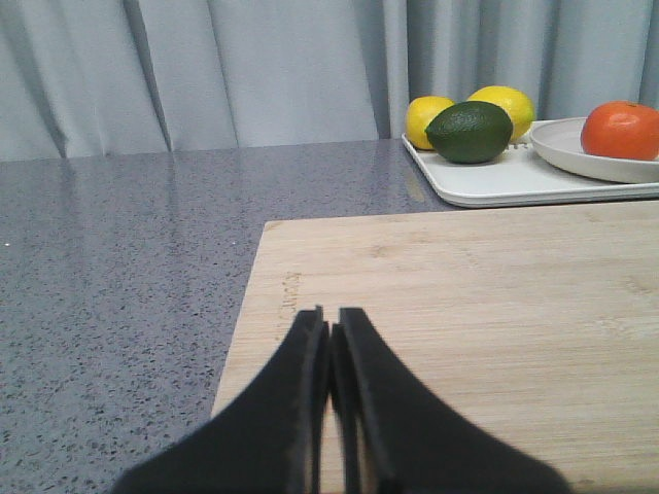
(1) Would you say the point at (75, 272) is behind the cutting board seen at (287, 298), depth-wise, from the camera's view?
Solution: yes
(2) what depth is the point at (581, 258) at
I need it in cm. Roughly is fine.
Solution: 30 cm
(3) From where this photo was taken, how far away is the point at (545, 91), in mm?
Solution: 721 mm
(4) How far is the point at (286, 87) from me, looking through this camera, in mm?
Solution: 667 mm
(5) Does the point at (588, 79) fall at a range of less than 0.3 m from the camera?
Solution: no
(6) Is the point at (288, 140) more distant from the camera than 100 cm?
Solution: no
